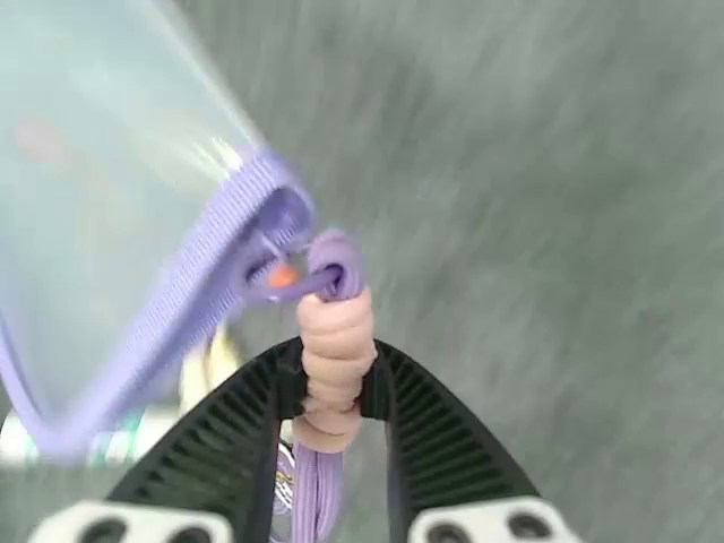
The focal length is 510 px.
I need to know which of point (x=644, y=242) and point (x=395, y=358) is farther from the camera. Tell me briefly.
Probably point (x=644, y=242).
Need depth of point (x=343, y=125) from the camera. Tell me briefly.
About 251 mm.
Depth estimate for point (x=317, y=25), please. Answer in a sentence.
It's 248 mm away.
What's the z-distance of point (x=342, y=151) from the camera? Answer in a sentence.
I'd estimate 251 mm.
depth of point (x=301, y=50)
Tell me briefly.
248 mm, roughly.
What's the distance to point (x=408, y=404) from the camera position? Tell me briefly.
Depth: 109 mm.
